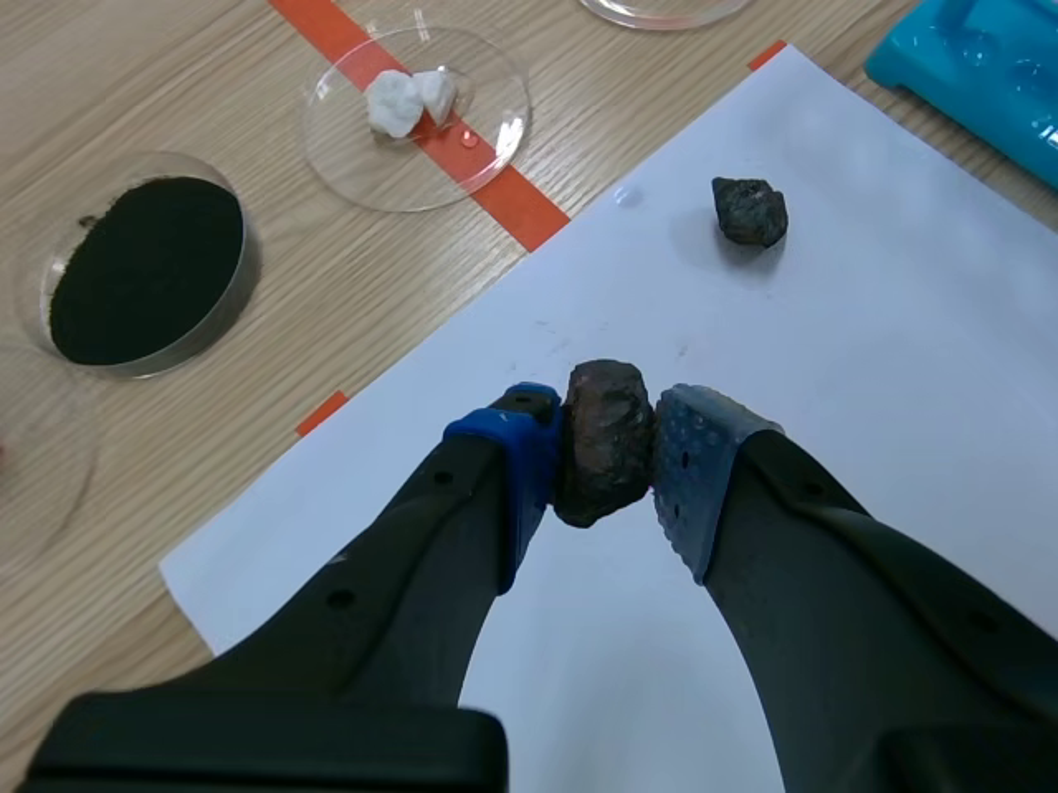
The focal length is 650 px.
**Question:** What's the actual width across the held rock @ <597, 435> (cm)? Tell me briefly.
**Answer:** About 1.8 centimetres across.

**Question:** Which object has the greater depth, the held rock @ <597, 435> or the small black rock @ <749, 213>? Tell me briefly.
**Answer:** The small black rock, I'd say.

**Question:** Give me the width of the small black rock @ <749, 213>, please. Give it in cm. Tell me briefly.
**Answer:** Looks like 2.5 centimetres.

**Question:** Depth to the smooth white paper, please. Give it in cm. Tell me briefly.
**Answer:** Approximately 20.7 centimetres.

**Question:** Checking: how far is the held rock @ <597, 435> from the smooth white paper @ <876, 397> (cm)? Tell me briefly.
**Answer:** ~13.4 centimetres

